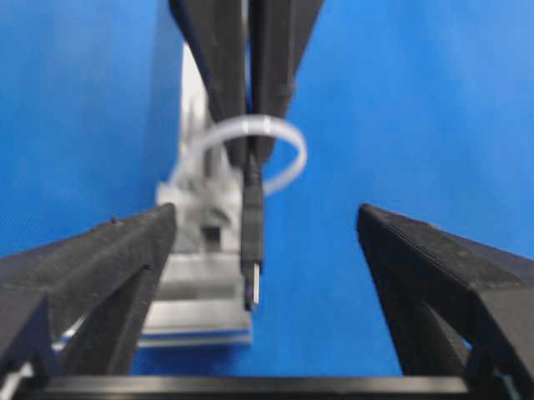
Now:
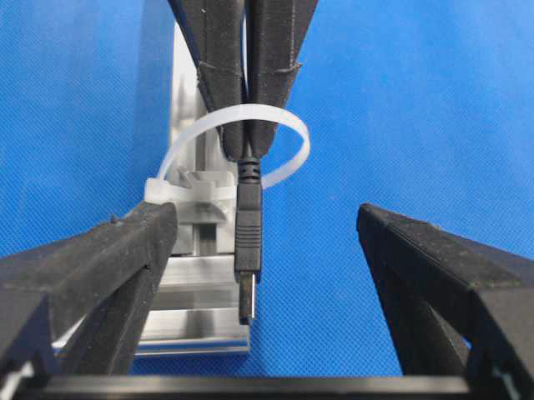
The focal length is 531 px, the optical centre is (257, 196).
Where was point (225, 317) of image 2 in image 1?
[229, 309]
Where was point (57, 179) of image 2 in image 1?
[74, 189]
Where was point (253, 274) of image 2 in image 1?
[256, 264]
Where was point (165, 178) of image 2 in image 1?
[175, 185]
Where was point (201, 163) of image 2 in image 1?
[208, 173]
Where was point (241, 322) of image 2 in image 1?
[245, 309]
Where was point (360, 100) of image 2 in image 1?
[355, 116]
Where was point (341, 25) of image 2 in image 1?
[338, 49]
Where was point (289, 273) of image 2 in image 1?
[289, 274]
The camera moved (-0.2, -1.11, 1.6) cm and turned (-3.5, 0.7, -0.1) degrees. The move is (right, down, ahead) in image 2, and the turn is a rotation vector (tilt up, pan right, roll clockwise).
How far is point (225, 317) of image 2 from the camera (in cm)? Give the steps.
In image 1: (229, 309)
Lens distortion: small
Without the rotation = (229, 309) rotated by (3.5, -0.7, 0.1) degrees = (223, 276)
Disparity in y = 276 - 317 = -41 px
Pixels from centre = 276 - 196 = 80 px
Depth = (focal length * move down - pixels from centre * move ahead) / disparity = (531 * (-1.11) - 80 * 1.6) / (-41) = (-589.41 - 128) / (-41) = -717.41 / (-41) = 17.5 cm
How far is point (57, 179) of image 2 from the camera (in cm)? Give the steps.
In image 1: (74, 189)
Lens distortion: small
Without the rotation = (74, 189) rotated by (3.5, -0.7, 0.1) degrees = (66, 156)
Disparity in y = 156 - 179 = -23 px
Pixels from centre = 156 - 196 = -40 px
Depth = (focal length * move down - pixels from centre * move ahead) / disparity = (531 * (-1.11) - (-40) * 1.6) / (-23) = (-589.41 - (-64)) / (-23) = -525.41 / (-23) = 22.8 cm
